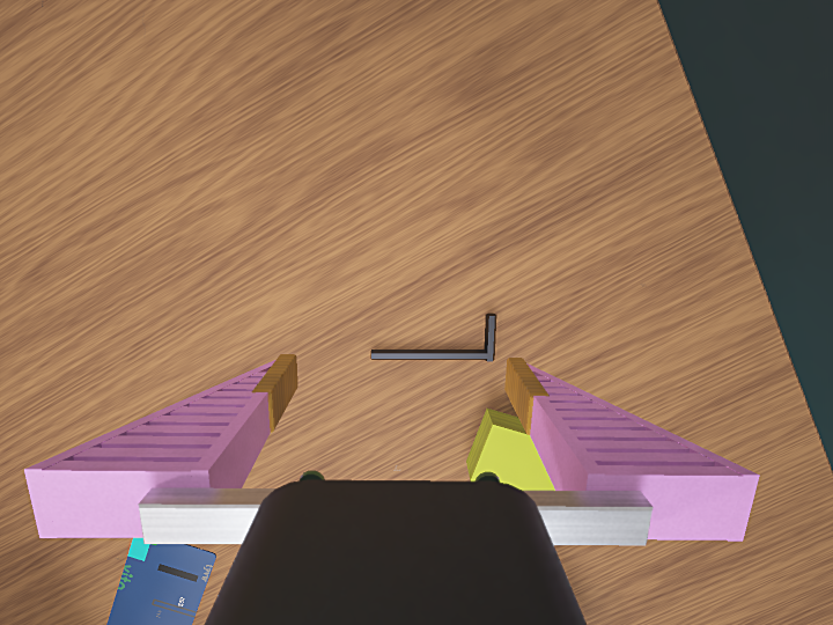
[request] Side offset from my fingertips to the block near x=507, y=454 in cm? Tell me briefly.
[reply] About 5.9 cm right.
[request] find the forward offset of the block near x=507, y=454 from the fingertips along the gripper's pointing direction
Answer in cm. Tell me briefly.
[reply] Around 7.4 cm to go.
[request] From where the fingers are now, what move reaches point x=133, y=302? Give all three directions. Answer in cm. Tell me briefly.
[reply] Estimate: 15.3 cm left, 0.3 cm up and 9.8 cm forward.
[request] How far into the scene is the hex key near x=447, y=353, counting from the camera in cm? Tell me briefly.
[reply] It's about 25.9 cm away.
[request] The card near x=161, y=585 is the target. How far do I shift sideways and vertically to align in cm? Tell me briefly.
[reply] Adjust 16.3 cm left and 19.0 cm down.
